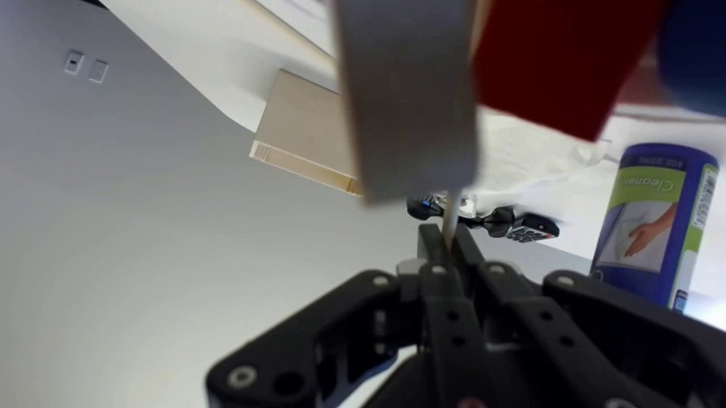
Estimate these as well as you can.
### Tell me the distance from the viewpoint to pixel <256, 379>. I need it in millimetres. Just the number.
84

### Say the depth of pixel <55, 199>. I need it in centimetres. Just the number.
254.7

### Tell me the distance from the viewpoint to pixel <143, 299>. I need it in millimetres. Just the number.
2539

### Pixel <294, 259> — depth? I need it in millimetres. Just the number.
2652

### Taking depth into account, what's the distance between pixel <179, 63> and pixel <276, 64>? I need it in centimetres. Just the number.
14.9

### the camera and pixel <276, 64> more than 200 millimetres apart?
yes

